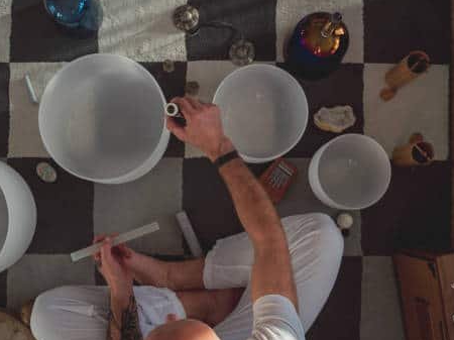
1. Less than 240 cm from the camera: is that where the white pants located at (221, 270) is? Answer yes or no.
yes
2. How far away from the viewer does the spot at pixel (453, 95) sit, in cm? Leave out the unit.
159.2
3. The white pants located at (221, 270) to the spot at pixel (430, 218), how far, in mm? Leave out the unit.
599
